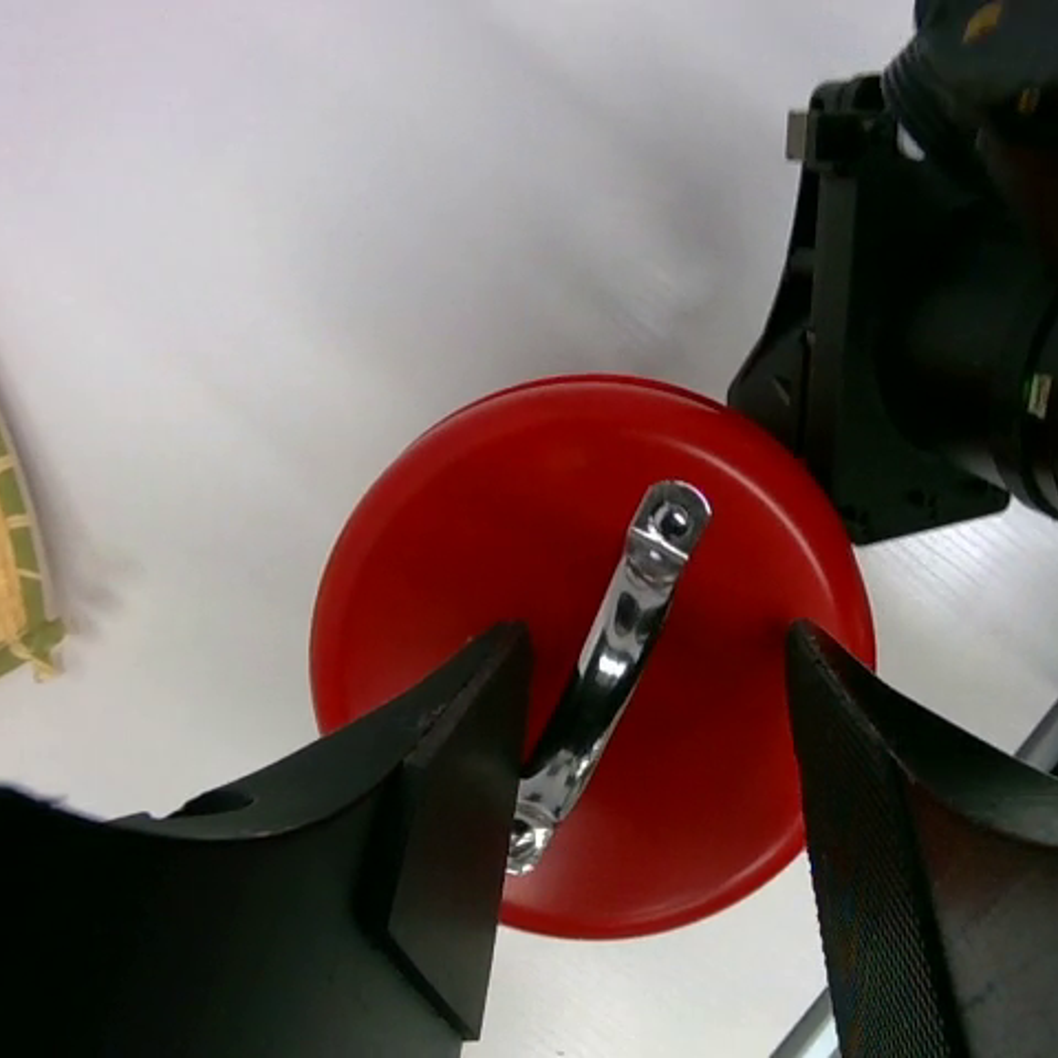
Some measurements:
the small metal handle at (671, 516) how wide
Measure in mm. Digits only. 11
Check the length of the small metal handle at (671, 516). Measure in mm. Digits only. 78
